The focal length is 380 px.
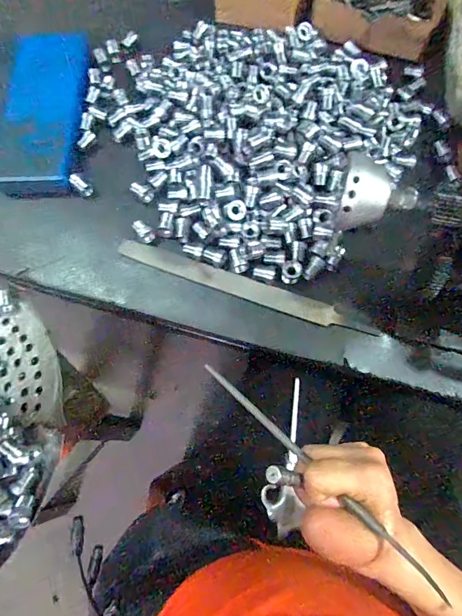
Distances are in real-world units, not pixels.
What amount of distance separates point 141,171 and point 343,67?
0.972ft

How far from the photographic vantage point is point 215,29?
1.786 ft

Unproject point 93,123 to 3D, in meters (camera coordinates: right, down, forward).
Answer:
(-0.178, -0.239, 0.489)

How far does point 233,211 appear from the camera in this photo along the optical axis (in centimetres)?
42.1

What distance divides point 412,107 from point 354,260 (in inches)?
9.69

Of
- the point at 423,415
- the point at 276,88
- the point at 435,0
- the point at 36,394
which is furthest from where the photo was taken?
the point at 435,0

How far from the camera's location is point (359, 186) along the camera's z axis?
0.819 feet

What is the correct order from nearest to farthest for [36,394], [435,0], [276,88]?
1. [36,394]
2. [276,88]
3. [435,0]

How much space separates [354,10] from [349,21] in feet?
0.061

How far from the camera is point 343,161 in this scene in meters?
0.444

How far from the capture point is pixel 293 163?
428mm

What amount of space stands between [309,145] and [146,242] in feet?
0.703

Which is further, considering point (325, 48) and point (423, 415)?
point (325, 48)

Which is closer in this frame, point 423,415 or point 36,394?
point 423,415

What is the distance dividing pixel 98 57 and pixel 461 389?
2.062ft

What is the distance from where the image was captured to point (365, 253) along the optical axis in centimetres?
40.5

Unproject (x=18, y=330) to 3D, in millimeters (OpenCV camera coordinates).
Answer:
(-264, 28, 469)

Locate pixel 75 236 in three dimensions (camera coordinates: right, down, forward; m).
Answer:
(-0.190, -0.088, 0.463)

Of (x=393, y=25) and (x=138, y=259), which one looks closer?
(x=138, y=259)

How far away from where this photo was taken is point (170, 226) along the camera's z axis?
433 millimetres

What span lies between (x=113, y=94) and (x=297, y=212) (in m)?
0.302

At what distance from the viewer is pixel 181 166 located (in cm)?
45.5

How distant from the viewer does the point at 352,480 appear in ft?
0.801
